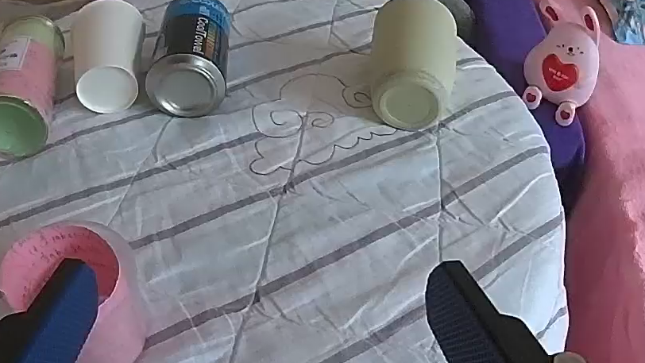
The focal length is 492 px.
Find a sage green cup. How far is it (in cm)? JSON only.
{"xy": [410, 69], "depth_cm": 34.3}
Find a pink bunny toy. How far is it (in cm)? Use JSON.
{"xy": [563, 61], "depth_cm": 57.1}
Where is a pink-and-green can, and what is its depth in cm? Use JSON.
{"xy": [16, 89], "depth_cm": 33.0}
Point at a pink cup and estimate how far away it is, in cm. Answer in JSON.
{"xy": [118, 330], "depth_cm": 21.0}
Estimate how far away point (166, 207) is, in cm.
31.9
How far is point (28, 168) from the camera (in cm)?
34.7
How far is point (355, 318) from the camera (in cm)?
25.3
